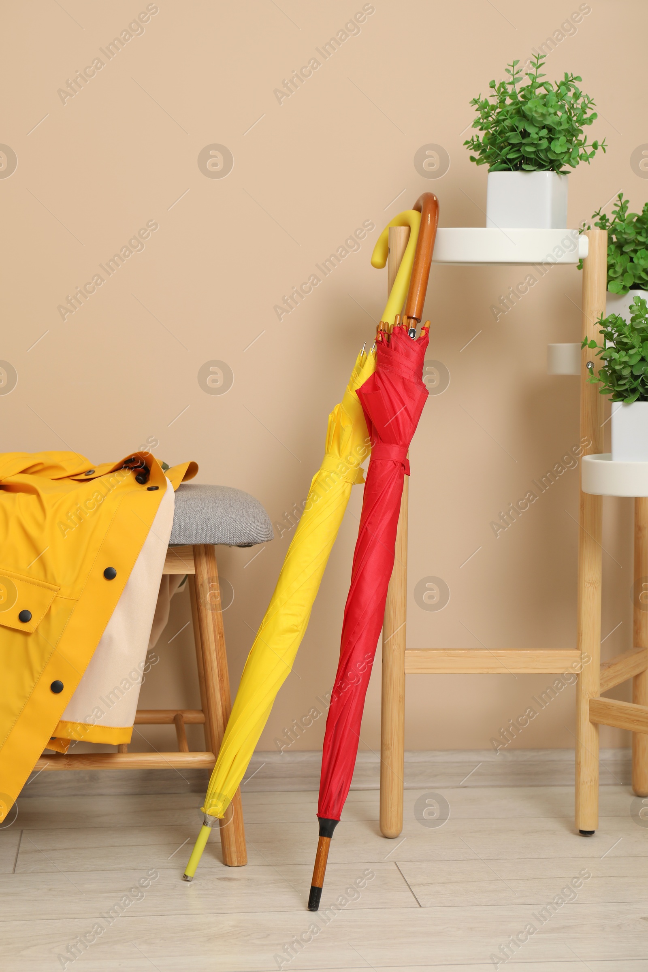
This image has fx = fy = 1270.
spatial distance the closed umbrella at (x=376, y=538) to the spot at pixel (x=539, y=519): 1.4 feet.
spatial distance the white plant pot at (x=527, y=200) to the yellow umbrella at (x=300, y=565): 1.7 feet.
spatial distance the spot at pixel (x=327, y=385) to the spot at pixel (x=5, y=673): 2.1 feet.
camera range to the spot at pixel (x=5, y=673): 4.6 feet.
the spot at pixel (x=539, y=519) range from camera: 6.1 feet.
